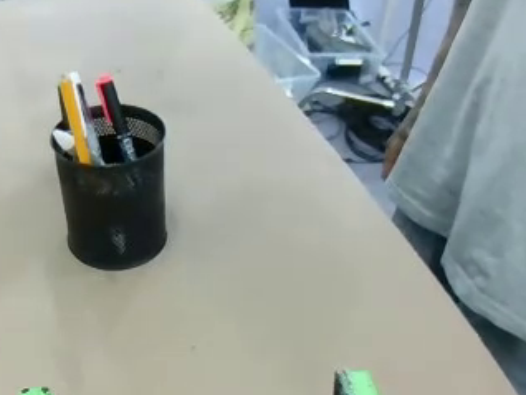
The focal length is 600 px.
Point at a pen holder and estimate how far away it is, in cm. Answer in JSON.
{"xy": [114, 200], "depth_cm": 40.5}
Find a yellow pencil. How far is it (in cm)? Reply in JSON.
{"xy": [71, 101], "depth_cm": 40.0}
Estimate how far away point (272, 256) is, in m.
0.463
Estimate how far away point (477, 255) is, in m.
0.572
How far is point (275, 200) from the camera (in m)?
0.511
